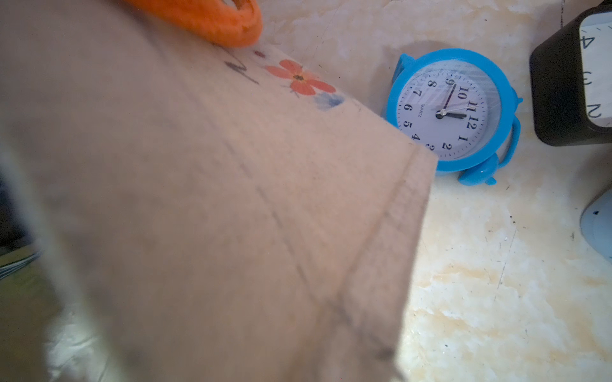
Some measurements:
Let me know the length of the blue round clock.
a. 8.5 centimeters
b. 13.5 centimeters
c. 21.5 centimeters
b

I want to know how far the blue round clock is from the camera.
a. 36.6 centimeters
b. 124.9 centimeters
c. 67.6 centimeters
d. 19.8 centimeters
d

